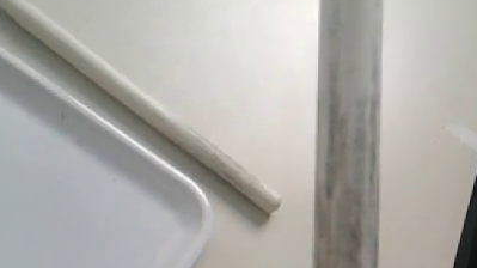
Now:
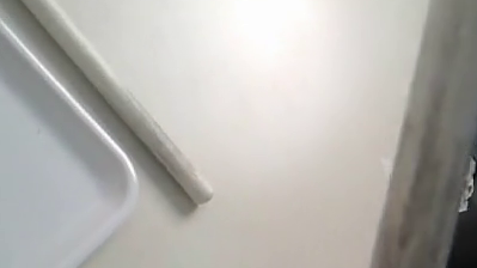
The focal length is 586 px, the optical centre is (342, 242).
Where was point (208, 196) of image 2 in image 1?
[277, 203]
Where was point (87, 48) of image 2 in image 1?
[139, 94]
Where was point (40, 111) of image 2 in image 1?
[111, 162]
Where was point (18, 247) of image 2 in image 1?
out of view
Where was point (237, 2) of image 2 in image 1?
[266, 12]
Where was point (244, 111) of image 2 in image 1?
[295, 114]
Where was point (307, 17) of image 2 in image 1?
hidden
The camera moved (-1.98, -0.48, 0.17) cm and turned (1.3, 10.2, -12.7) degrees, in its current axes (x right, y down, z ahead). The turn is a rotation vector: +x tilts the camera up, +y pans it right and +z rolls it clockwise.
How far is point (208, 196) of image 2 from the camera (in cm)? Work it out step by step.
Match in image 1: (277, 203)
Lens distortion: small
Without the rotation = (277, 203) rotated by (-1.3, -10.2, 12.7) degrees = (178, 190)
Disparity in x = 178 - 208 = -30 px
Pixels from centre = 178 - 342 = -164 px
Depth = (focal length × move right - pixels from centre × move ahead) / disparity = (586 × (-1.98) - (-164) × 0.17) / (-30) = (-1160.28 - (-27.88)) / (-30) = -1132.4 / (-30) = 37.7 cm
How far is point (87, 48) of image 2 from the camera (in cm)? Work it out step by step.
Match in image 1: (139, 94)
Lens distortion: small
Without the rotation = (139, 94) rotated by (-1.3, -10.2, 12.7) degrees = (56, 41)
Disparity in x = 56 - 87 = -31 px
Pixels from centre = 56 - 342 = -286 px
Depth = (focal length × move right - pixels from centre × move ahead) / disparity = (586 × (-1.98) - (-286) × 0.17) / (-31) = (-1160.28 - (-48.62)) / (-31) = -1111.66 / (-31) = 35.9 cm
